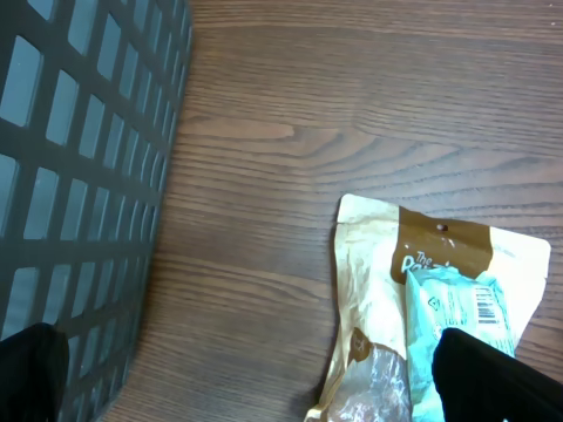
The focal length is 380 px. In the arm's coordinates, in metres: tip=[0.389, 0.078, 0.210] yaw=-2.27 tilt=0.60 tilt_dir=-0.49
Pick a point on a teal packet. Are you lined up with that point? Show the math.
Teal packet: at (454, 300)
Going straight down, the gripper lands at: (279, 287)
Gap right in the picture ≈ 0.115 m
Gap up in the picture ≈ -0.004 m
Picture right, in the arm's axes = (cos(yaw), sin(yaw)) = (cos(-2.27), sin(-2.27)) = (-0.644, -0.765)
Picture up, in the arm's axes = (-sin(yaw), cos(yaw)) = (0.765, -0.644)
Move = gap right * picture right + gap up * picture up = 0.115 * (-0.644, -0.765) + (-0.004) * (0.765, -0.644) = (-0.077, -0.085) m
Goal = tip + move = (0.389, 0.078) + (-0.077, -0.085) = (0.312, -0.007) m
Length of the move = sqrt((-0.077)^2 + (-0.085)^2) = 0.115 m
Lined up (within 0.02 m)? 0.115 >= 0.02, so no
